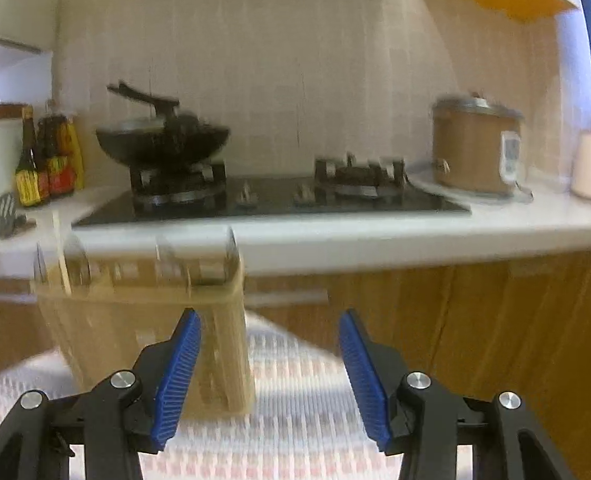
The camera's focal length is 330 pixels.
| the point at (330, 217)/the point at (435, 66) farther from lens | The point at (435, 66) |
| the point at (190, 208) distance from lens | 55.5cm |
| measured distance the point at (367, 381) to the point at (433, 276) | 46.2cm |
